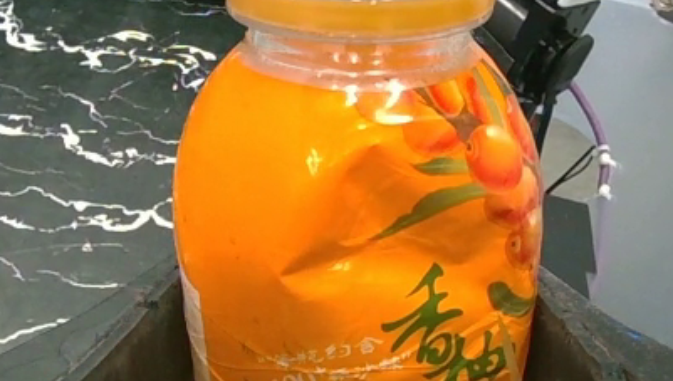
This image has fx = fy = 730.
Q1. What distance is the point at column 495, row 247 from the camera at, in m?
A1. 0.107

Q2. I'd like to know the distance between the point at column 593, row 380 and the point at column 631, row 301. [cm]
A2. 42.5

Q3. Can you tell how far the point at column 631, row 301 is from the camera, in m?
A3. 0.477

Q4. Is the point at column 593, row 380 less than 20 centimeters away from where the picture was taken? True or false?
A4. True

